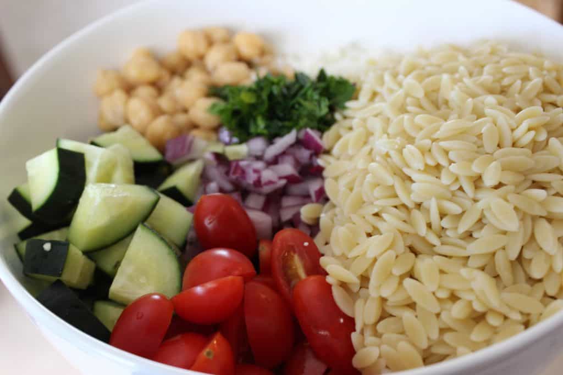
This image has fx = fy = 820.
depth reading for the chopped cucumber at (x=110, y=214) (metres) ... 0.251
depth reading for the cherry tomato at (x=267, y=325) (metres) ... 0.234
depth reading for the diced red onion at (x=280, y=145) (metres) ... 0.295
